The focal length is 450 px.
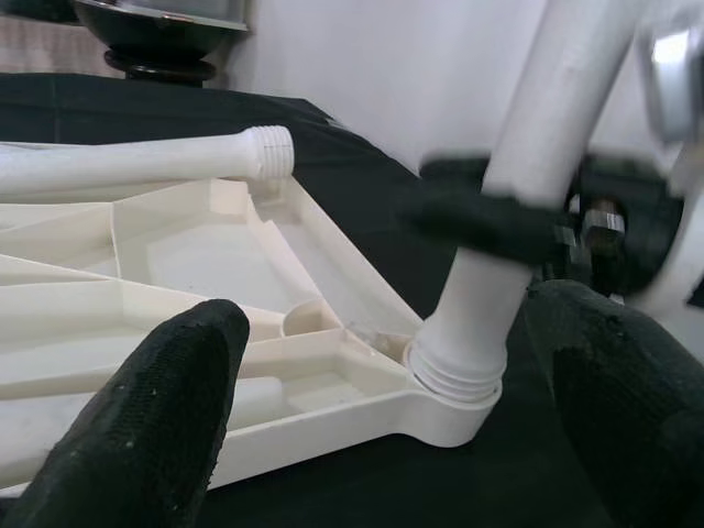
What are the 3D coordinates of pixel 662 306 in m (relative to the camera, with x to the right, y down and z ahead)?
(0.114, 0.015, 0.162)

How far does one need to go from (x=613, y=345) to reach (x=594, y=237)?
4.43 inches

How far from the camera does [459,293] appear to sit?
22.1 cm

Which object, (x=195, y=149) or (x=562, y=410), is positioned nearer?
(x=562, y=410)

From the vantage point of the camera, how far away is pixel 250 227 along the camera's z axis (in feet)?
1.309

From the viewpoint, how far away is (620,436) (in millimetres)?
68

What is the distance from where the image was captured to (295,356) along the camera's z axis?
0.831ft

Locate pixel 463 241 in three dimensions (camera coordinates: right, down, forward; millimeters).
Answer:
(45, -9, 179)

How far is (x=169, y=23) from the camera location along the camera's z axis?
964 mm

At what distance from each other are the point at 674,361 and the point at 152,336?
0.272 feet

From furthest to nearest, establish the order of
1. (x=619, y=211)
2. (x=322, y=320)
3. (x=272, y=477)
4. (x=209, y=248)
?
(x=209, y=248) > (x=322, y=320) > (x=272, y=477) > (x=619, y=211)

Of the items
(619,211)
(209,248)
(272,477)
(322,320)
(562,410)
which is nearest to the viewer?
(562,410)

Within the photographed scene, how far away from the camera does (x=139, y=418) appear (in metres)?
0.061

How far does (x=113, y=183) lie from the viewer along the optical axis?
0.353 metres

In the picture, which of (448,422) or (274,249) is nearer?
(448,422)

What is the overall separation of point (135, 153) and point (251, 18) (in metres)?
0.866

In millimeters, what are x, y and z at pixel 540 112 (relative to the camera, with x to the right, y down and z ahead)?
(75, -60, 175)

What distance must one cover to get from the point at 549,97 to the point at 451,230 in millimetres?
64

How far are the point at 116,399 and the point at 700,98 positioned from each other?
0.197 meters

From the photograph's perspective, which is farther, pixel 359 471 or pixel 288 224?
pixel 288 224

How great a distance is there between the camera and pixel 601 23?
0.159 meters

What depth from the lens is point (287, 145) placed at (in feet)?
1.329

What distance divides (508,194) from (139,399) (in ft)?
0.521
